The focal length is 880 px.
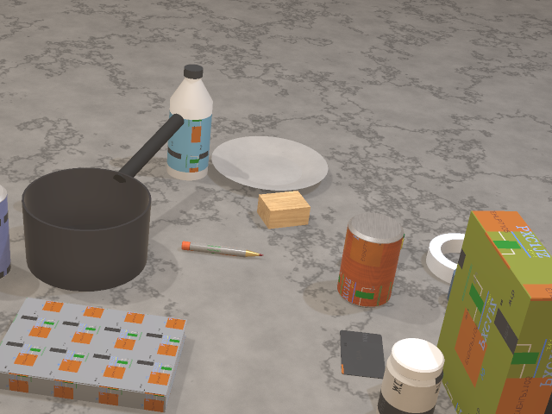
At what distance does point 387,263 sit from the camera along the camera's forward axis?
1148 millimetres

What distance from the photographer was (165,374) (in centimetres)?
98.8

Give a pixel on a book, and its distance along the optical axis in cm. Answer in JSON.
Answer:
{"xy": [89, 354], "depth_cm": 100.2}

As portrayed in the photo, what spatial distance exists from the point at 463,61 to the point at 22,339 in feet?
4.56

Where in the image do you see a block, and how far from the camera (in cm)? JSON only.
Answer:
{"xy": [283, 210], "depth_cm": 132.4}

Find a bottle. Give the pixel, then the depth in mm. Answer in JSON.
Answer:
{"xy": [193, 128], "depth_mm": 1391}

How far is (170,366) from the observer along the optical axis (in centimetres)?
100.1

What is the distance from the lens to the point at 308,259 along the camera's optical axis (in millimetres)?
1272

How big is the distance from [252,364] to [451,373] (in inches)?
9.28

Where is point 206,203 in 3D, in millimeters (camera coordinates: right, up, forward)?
(-109, 5, 1378)

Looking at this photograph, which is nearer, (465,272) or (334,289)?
(465,272)

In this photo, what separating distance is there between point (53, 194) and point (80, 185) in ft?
0.14

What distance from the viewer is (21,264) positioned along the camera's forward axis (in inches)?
46.62

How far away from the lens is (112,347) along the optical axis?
1.02m

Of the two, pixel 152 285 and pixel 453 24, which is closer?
pixel 152 285

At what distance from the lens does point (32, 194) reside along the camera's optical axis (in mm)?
1191

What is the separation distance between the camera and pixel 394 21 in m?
2.30

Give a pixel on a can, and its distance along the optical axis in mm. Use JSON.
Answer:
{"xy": [369, 260], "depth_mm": 1141}

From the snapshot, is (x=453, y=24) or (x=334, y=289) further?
(x=453, y=24)

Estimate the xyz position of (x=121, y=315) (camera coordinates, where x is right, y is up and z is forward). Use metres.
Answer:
(-0.189, -0.132, 1.072)

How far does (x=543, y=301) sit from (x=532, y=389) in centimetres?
11.4
